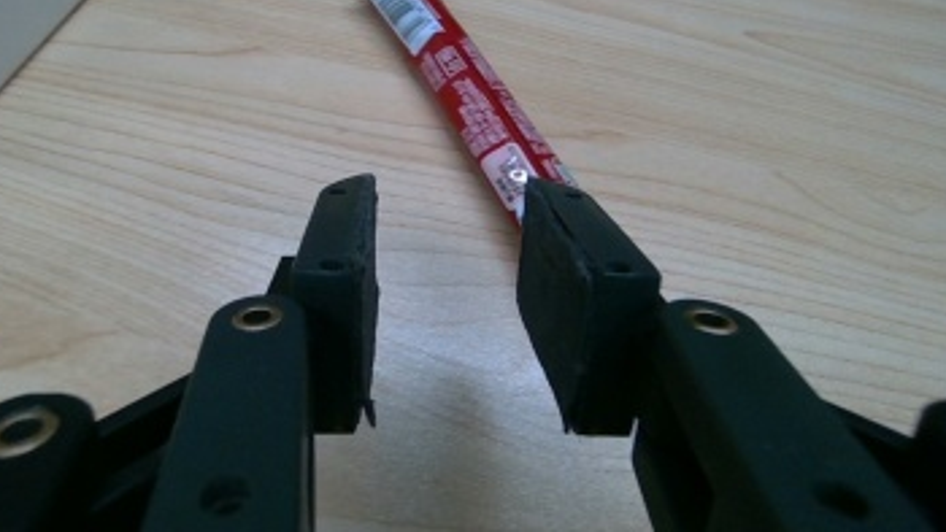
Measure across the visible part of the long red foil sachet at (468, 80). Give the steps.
Physical size ≈ 1.9 cm
Opposite edges: (438, 102), (491, 64)
Size in the image = √((491 − 438)² + (102 − 64)²) = 65 px
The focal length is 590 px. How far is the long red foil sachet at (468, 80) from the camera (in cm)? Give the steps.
Depth = focal length × physical size ÷ size in the image = 590 × 1.9 ÷ 65 = 17.2 cm
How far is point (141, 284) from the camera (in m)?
0.138
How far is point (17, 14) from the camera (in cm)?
16.7
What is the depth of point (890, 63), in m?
0.200
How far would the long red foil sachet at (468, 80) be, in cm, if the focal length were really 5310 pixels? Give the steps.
Depth = focal length × physical size ÷ size in the image = 5310 × 1.9 ÷ 65 = 155.2 cm
